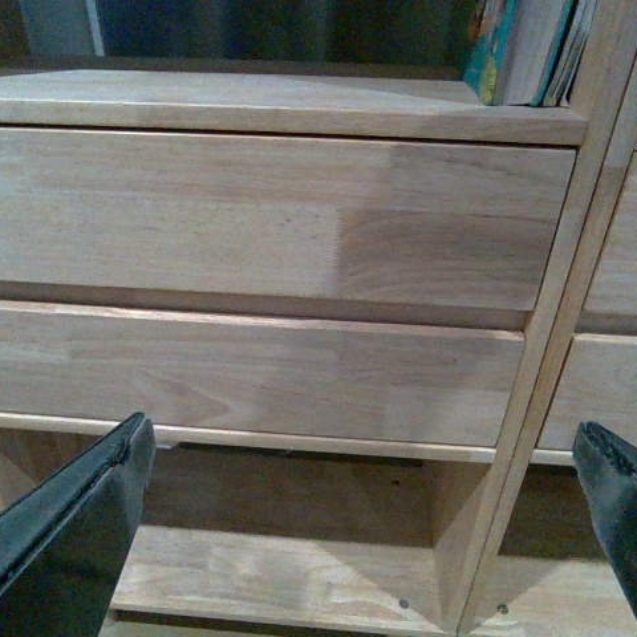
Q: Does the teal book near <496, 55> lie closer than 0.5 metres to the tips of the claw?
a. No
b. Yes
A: b.
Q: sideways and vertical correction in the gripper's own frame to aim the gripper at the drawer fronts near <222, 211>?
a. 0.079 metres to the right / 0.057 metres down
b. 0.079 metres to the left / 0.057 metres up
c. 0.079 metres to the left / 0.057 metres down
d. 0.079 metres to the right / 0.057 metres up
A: c.
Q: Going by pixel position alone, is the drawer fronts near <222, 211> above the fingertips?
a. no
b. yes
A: b.
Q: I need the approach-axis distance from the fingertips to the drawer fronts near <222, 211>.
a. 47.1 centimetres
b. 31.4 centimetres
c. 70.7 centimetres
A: b.
